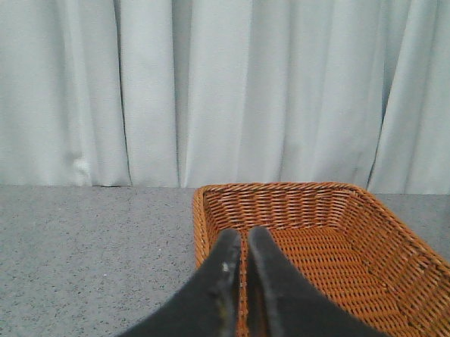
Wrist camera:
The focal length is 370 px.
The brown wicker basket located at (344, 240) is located 41 cm from the end effector's fingertips.
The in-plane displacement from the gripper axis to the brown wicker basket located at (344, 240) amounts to 14 cm right and 20 cm down.
